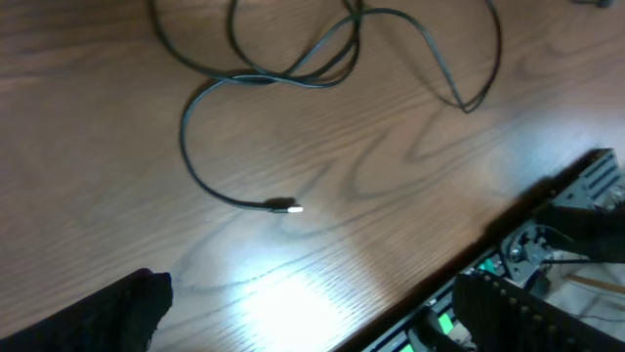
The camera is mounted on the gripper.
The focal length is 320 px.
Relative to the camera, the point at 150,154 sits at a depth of 294 mm.
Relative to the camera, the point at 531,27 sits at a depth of 474 mm.
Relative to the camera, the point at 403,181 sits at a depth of 397 mm.
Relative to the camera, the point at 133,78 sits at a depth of 287 mm.
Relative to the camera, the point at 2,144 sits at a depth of 254 mm.
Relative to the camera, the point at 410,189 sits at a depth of 401 mm.
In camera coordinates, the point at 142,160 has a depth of 291 mm.
